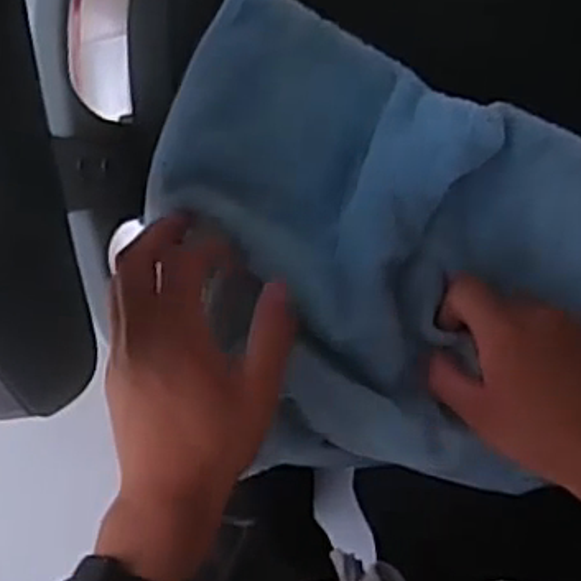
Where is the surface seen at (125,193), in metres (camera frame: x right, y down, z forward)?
(-0.098, -0.058, 0.564)

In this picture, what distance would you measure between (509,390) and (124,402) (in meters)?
0.19

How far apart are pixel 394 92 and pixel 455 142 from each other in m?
0.05

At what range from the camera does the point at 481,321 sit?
1.589 ft

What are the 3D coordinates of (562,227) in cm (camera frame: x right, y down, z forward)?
(14.8, -3.4, 51.7)

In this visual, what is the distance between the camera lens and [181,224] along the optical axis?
0.49m

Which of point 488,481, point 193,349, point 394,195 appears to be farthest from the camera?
point 488,481

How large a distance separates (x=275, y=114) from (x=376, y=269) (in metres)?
0.10

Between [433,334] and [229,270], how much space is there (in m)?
0.12

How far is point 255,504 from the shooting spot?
3.726 ft

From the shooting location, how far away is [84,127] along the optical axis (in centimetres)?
53.8

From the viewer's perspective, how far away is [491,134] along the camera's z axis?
18.66 inches

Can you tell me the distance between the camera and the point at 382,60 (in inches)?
19.70

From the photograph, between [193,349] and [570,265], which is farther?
[570,265]

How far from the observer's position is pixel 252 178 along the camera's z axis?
0.49 meters

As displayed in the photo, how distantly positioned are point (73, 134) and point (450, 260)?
0.716 ft

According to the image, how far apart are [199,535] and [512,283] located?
0.22 metres

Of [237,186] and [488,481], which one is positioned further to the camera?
[488,481]

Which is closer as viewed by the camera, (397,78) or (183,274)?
(183,274)

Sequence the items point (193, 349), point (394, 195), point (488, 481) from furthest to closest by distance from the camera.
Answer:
1. point (488, 481)
2. point (394, 195)
3. point (193, 349)

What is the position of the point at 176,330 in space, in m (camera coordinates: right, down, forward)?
(-0.053, 0.018, 0.438)

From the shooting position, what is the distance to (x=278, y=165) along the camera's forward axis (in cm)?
49.3

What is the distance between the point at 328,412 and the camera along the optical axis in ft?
1.63
